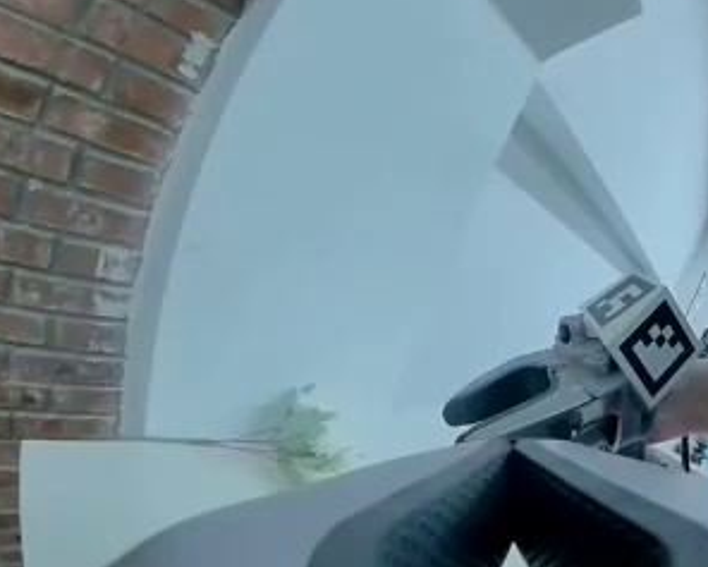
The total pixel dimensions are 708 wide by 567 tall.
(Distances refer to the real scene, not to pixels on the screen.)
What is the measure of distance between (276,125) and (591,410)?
1.257 ft

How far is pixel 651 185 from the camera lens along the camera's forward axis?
1133mm

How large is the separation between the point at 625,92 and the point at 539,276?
2.272ft

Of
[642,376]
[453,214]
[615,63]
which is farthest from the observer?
[615,63]

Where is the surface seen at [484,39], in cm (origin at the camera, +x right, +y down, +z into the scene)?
(15.2, -33.8, 41.6)

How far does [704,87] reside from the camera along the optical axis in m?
1.115

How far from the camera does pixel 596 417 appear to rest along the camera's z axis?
0.207 metres

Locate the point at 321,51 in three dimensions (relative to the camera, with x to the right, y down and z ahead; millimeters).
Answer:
(-47, -232, 348)

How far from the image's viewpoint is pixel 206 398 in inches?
18.31

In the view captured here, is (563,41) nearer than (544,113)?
Yes

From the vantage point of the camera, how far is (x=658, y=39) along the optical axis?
0.704 m

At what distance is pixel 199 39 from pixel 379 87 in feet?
0.810

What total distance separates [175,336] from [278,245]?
15.0 centimetres

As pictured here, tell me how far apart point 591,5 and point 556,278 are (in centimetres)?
109.3

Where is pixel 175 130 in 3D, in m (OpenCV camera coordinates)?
(-0.243, -0.191, 0.475)

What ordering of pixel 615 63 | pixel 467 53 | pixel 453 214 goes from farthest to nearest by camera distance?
pixel 615 63 > pixel 453 214 > pixel 467 53

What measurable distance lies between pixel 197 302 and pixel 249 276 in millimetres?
63

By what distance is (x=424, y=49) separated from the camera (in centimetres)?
39.2

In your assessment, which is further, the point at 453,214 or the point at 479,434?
the point at 453,214

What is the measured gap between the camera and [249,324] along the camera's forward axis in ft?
1.496

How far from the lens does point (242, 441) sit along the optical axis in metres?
0.499

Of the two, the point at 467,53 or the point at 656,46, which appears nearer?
the point at 467,53

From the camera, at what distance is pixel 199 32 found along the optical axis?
1.393ft
